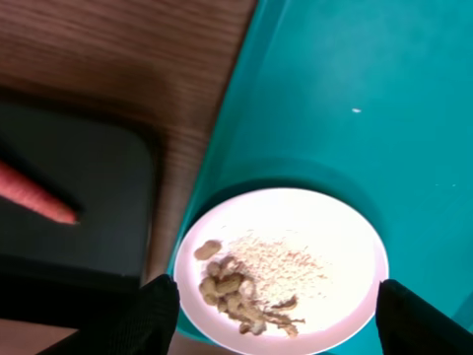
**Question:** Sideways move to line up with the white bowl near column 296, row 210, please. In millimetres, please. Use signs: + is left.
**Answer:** -15

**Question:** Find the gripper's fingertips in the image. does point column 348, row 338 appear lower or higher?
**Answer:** lower

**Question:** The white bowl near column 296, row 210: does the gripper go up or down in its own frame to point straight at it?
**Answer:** down

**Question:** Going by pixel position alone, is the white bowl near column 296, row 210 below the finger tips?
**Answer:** no

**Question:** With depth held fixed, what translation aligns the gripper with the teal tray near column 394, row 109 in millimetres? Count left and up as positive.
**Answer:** -88, +12

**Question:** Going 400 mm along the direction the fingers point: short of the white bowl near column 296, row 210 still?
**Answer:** no

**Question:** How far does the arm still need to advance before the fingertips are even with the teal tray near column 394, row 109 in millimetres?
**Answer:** 170

